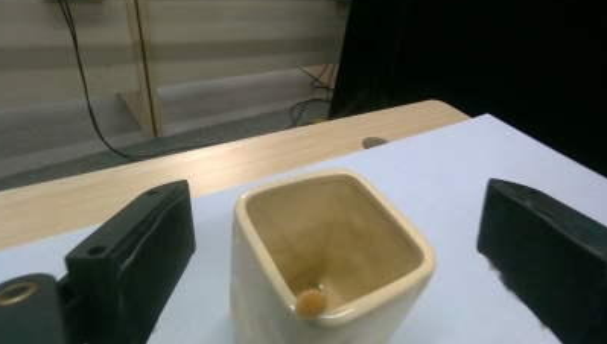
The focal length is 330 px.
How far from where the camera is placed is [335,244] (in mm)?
227

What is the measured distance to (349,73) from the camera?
1.40m

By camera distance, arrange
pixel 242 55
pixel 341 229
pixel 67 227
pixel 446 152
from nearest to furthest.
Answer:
pixel 341 229
pixel 67 227
pixel 446 152
pixel 242 55

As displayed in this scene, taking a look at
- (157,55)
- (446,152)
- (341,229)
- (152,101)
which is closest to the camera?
(341,229)

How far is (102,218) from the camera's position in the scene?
296mm

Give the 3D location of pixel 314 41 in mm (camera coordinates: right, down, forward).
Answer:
(55, -665, 1681)

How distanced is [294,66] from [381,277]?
1.62 meters

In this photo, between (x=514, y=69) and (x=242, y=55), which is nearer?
(x=514, y=69)

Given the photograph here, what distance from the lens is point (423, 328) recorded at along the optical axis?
24.6 centimetres

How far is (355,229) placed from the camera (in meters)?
0.21

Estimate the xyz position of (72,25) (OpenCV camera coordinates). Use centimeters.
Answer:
(-70.1, -44.6, 98.8)

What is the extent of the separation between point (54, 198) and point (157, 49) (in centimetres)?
108.7

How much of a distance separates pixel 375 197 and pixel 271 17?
1.45m

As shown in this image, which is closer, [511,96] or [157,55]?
[511,96]

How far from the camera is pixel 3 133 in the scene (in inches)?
44.73

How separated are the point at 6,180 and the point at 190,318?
134.4 cm

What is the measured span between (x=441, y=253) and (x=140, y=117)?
54.67 inches

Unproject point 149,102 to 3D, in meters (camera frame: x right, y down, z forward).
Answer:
(-0.622, -0.281, 1.327)

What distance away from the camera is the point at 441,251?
1.015 feet

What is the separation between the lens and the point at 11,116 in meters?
1.13

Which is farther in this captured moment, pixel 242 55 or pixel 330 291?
pixel 242 55

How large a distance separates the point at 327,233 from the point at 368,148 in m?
0.23

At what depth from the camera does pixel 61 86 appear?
109.1cm
